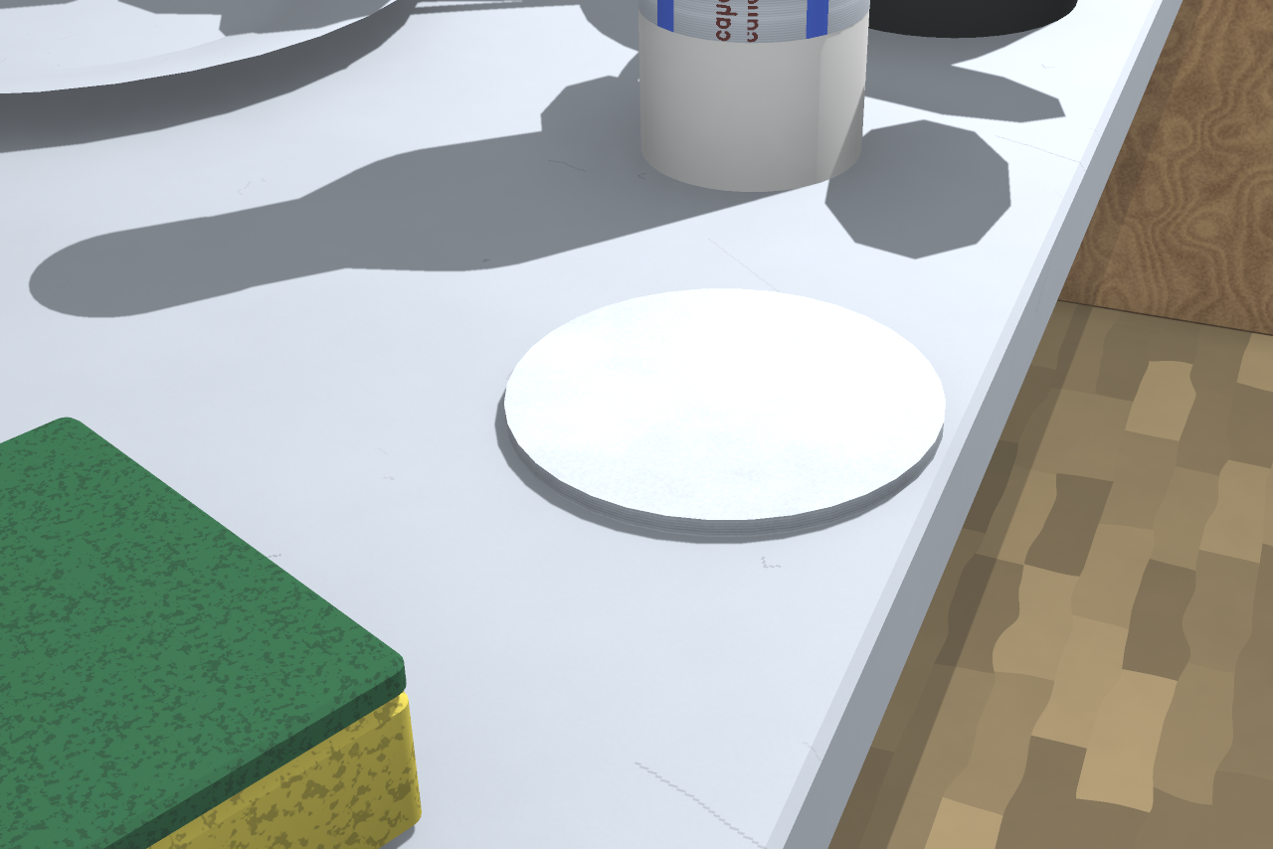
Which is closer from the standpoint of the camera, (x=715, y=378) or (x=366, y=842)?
(x=366, y=842)

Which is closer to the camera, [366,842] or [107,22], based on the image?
[366,842]

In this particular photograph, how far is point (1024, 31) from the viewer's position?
0.54 m

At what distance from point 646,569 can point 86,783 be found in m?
0.12

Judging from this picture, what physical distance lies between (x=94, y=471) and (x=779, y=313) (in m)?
0.16

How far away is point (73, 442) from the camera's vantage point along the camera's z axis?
0.29 m

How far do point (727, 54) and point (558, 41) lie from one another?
0.13 m

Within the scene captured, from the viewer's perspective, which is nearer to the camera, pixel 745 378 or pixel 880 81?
pixel 745 378

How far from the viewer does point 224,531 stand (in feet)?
0.89

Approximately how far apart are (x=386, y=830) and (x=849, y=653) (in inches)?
3.34

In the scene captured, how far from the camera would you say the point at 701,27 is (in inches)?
16.85

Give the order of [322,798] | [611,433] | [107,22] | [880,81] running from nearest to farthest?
1. [322,798]
2. [611,433]
3. [880,81]
4. [107,22]

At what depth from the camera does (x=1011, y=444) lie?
1616mm

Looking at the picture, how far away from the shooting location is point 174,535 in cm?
27.0

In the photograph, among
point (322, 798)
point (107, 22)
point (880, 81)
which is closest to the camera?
point (322, 798)

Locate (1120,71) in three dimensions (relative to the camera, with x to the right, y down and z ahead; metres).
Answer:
(0.143, -0.105, 0.514)

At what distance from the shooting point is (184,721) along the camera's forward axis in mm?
234

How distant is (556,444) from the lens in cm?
34.2

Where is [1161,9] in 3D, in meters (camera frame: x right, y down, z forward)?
(0.173, -0.137, 0.573)

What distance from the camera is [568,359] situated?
14.56 inches

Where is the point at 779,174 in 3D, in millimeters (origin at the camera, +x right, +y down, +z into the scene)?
(37, -64, 446)

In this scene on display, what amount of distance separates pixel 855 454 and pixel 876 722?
53 mm

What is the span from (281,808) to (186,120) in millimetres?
304
